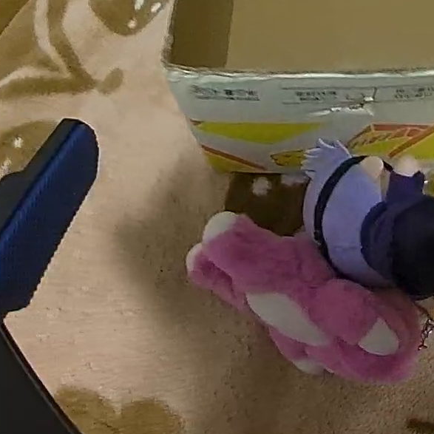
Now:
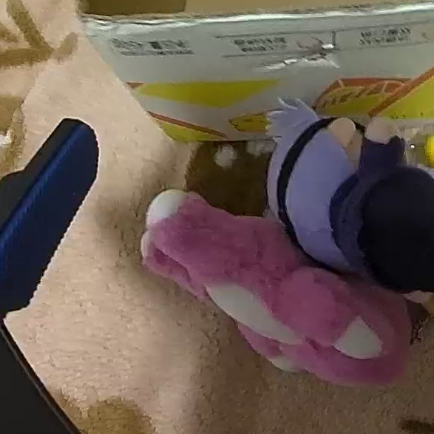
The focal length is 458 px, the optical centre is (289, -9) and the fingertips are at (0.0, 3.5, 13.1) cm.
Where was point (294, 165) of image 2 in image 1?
[331, 194]
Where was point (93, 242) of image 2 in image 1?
[137, 258]
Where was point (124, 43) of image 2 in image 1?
[202, 90]
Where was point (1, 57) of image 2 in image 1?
[44, 84]
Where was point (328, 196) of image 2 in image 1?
[359, 219]
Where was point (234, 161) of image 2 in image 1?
[268, 190]
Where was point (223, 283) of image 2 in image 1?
[265, 291]
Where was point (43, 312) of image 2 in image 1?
[83, 320]
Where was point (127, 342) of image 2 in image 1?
[164, 348]
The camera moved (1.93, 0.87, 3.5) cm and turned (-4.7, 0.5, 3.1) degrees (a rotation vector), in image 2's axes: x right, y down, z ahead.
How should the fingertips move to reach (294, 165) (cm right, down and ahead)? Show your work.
In image 1: (331, 194)
Lens distortion: too large to triangulate
Depth by eye ~ 16.0 cm
Right of the camera ~ 0.2 cm
Down from the camera ~ 6.4 cm
From the fingertips = (right, down, depth) - fingertips = (0.2, 6.4, 16.0) - (0.0, 3.5, 13.1) = (0.2, 2.9, 2.9) cm
Would closing now pinch that exact spot? no
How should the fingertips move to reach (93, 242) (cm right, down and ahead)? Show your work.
In image 1: (137, 258)
Lens distortion: too large to triangulate
Depth by eye ~ 19.2 cm
Right of the camera ~ -10.0 cm
Down from the camera ~ 12.8 cm
From the fingertips = (right, down, depth) - fingertips = (-10.0, 12.8, 19.2) - (0.0, 3.5, 13.1) = (-10.0, 9.3, 6.1) cm
Would closing now pinch that exact spot? no
